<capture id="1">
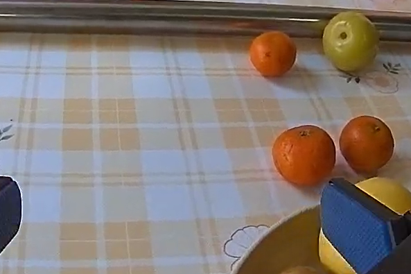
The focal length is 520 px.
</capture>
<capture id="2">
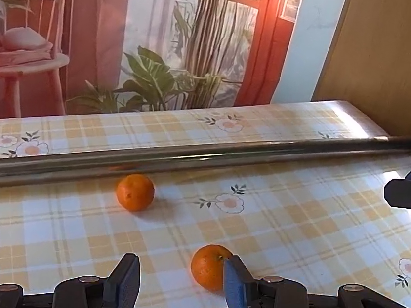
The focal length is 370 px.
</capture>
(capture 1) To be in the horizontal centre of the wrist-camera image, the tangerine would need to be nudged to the left.
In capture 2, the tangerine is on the left.
